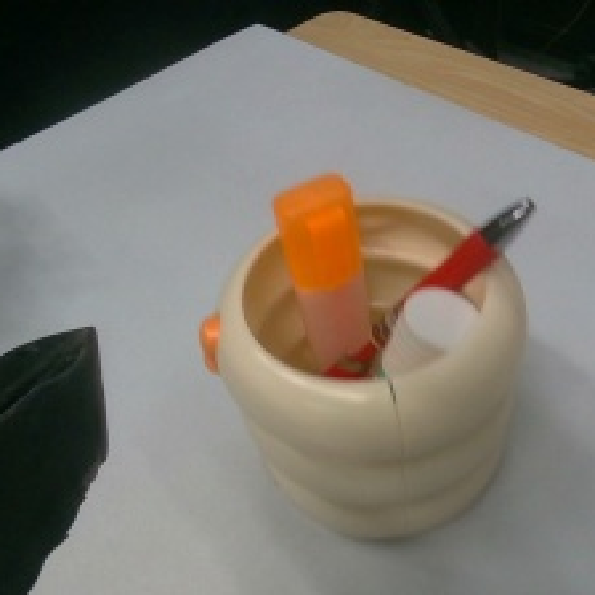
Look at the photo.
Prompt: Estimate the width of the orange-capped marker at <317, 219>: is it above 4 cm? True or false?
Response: False.

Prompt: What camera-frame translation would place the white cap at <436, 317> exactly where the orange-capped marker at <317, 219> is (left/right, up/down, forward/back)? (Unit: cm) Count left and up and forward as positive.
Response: 3.6, 3.1, 1.0

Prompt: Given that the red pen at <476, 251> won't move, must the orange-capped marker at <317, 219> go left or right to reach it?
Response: right

